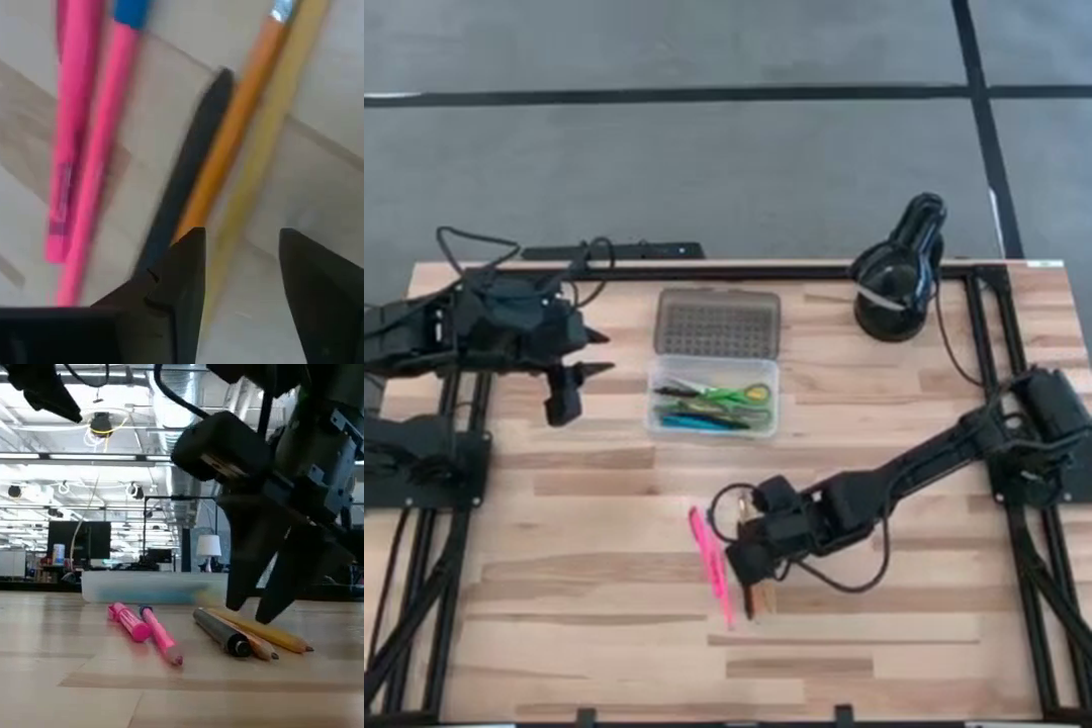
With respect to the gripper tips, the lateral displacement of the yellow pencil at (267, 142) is 8 mm right.
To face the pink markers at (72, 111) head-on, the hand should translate 67 mm left and 37 mm up.
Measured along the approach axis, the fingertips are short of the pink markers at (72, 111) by 38 mm.
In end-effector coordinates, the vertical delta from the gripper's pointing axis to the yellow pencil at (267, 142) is 30 mm up.
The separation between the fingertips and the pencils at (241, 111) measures 43 mm.
